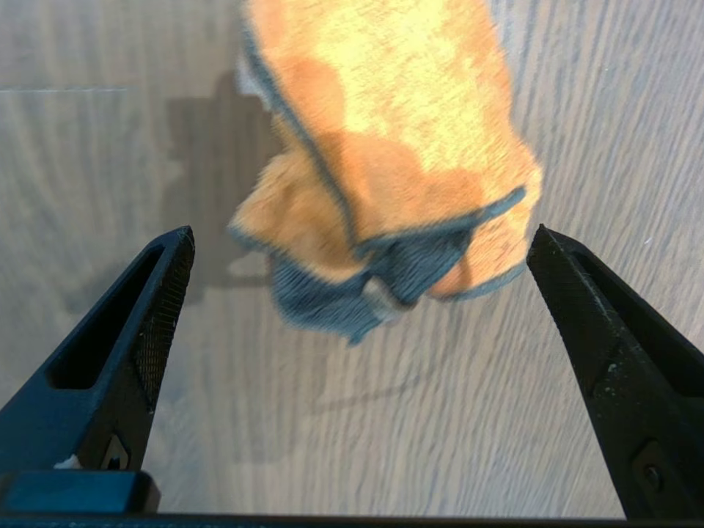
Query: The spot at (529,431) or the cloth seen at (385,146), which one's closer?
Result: the cloth seen at (385,146)
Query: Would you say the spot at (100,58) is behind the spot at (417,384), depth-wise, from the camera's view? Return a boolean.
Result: false
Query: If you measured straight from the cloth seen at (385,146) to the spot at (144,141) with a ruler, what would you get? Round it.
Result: 11 cm
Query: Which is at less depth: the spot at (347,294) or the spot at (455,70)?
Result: the spot at (455,70)
